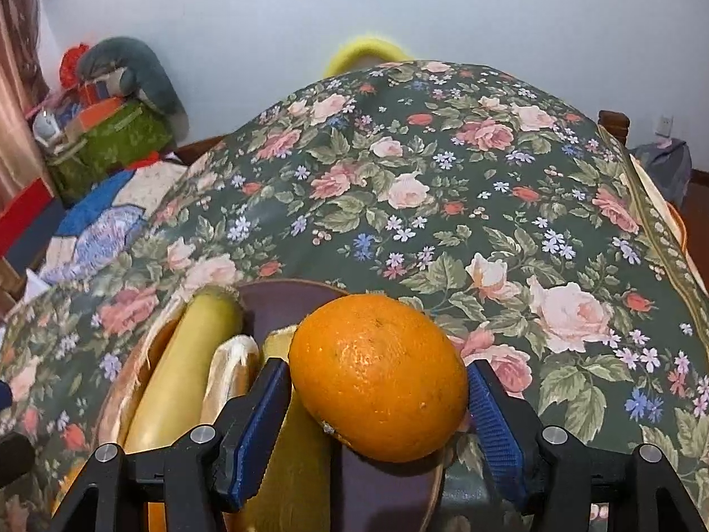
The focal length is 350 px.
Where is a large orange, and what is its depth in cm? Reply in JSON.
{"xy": [376, 372], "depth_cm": 9.5}
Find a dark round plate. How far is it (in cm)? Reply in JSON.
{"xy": [382, 504], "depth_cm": 11.2}
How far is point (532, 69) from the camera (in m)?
1.01
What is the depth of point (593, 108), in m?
1.05
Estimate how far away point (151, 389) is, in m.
0.14
